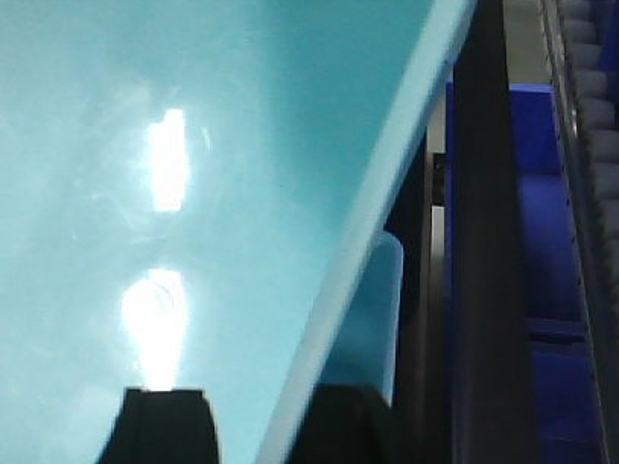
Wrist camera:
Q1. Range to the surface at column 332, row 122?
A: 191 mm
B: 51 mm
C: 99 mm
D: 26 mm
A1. A

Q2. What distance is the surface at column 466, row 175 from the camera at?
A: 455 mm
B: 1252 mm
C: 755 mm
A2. A

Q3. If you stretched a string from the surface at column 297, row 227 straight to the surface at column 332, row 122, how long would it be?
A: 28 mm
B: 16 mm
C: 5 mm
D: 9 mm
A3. A

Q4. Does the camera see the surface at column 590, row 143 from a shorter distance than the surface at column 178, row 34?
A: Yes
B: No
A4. B

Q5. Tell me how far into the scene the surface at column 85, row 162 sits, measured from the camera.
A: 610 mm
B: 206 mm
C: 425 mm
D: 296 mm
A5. B

